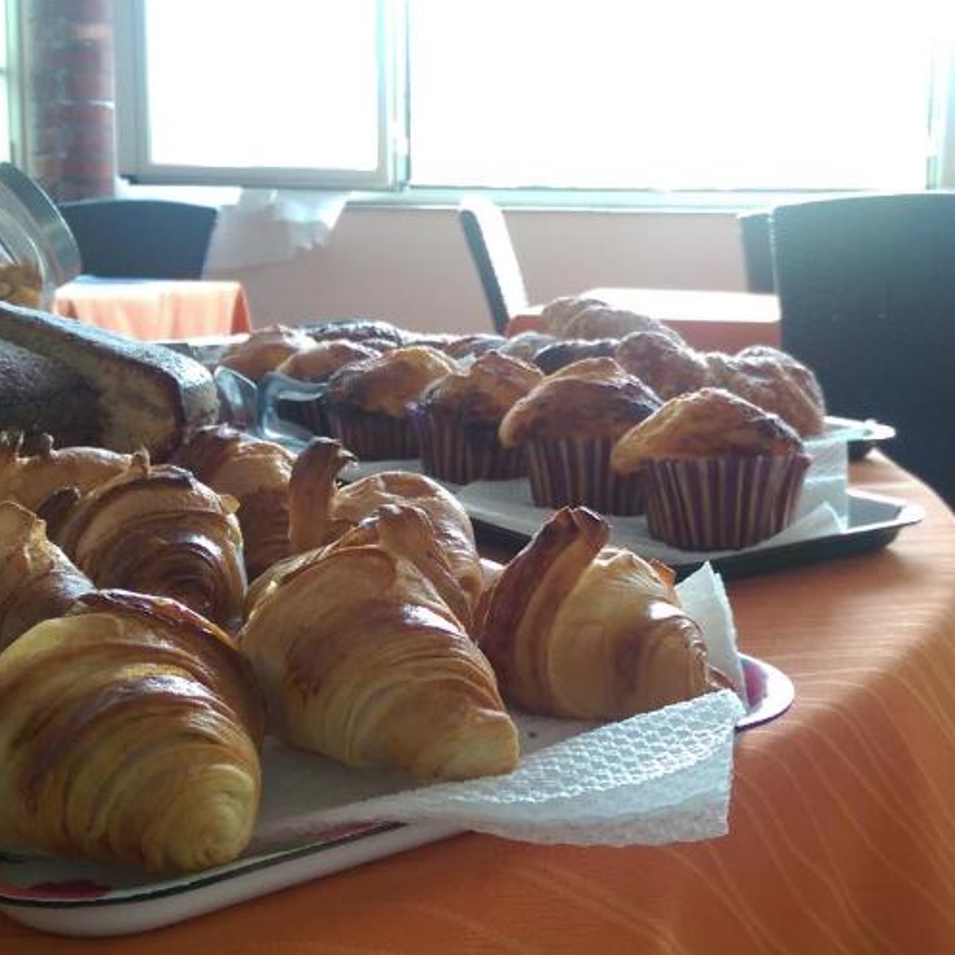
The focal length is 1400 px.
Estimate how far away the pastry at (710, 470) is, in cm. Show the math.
Endpoints: (611, 464), (809, 464)
Physical size ≈ 10.2 cm
Apparent size = 809 − 611 = 198 px
Depth = focal length × physical size / apparent size = 1400 × 10.2 / 198 = 72.1 cm
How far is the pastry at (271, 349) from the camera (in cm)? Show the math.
Endpoints: (219, 365), (312, 340)
Physical size ≈ 7.7 cm
Apparent size = √((312 − 219)² + (365 − 340)²) = 96 px
Depth = focal length × physical size / apparent size = 1400 × 7.7 / 96 = 112.3 cm
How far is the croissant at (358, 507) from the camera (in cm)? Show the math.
Endpoints: (287, 485), (488, 562)
Physical size ≈ 7.9 cm
Apparent size = √((488 − 287)² + (562 − 485)²) = 215 px
Depth = focal length × physical size / apparent size = 1400 × 7.9 / 215 = 51.4 cm
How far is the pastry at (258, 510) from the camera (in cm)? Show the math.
Endpoints: (200, 427), (284, 557)
Physical size ≈ 6.2 cm
Apparent size = √((284 − 200)² + (557 − 427)²) = 155 px
Depth = focal length × physical size / apparent size = 1400 × 6.2 / 155 = 56.0 cm
